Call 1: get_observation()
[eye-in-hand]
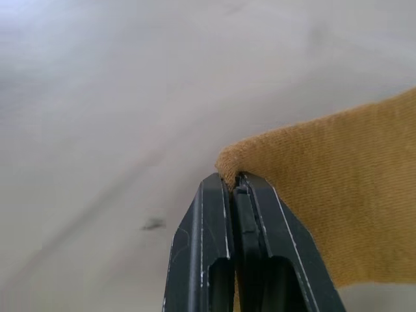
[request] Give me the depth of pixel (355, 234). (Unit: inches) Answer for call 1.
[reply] 3.8
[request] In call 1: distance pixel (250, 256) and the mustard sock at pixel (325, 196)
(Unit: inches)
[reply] 2.1
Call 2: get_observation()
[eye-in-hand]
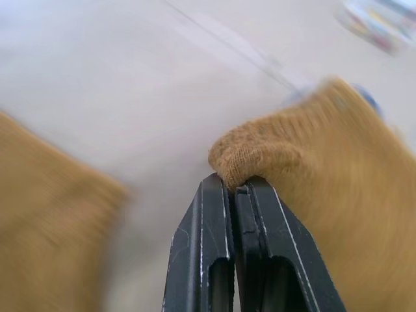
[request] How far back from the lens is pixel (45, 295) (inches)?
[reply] 4.0
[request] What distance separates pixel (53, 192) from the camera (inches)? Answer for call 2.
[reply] 5.0
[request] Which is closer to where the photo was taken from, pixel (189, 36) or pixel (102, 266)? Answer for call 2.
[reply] pixel (102, 266)
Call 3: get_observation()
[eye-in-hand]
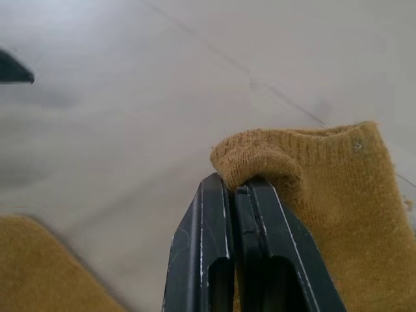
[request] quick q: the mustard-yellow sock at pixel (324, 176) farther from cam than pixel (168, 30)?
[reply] no
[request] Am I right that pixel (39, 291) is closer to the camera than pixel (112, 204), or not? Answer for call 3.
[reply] yes
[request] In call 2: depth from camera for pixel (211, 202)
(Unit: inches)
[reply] 2.8
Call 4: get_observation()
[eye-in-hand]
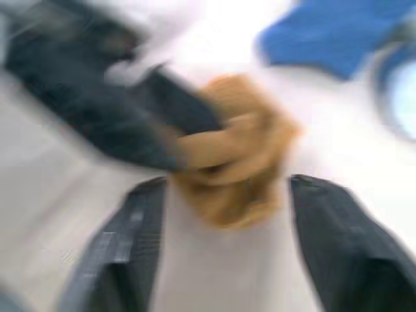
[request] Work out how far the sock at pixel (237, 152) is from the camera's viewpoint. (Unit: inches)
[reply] 4.9
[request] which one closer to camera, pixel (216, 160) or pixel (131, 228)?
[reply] pixel (131, 228)
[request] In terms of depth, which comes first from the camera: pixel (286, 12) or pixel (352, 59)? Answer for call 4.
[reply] pixel (352, 59)
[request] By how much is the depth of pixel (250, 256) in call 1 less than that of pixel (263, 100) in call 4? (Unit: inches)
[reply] 3.7
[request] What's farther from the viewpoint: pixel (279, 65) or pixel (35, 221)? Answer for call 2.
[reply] pixel (279, 65)
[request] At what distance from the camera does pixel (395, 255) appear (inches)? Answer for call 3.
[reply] 3.5
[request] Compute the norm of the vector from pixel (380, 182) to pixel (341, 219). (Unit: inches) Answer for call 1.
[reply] 0.9
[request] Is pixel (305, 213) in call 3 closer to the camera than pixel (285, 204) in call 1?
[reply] no
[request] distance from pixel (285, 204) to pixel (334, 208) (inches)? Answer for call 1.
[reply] 1.7
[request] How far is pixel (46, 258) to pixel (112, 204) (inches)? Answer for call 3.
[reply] 1.6
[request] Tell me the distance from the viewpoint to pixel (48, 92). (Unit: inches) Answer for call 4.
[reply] 3.3
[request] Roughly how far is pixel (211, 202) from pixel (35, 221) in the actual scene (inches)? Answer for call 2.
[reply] 3.7
